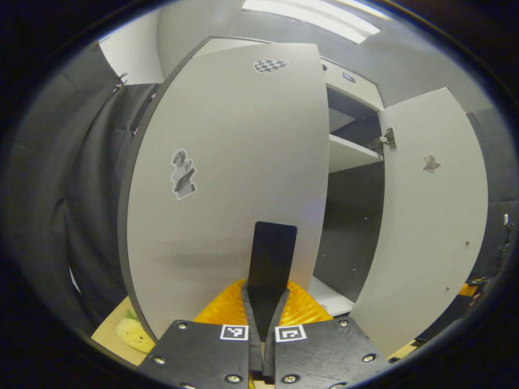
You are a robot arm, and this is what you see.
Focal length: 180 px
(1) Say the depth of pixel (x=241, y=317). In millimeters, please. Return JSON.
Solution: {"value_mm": 80}
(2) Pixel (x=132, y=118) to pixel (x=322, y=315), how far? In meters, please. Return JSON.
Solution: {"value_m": 0.336}
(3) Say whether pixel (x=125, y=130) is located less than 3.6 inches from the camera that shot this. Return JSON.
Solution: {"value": false}
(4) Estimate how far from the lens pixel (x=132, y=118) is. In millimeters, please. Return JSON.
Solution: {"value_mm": 185}
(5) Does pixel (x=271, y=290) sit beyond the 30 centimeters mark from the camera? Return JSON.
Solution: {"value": false}
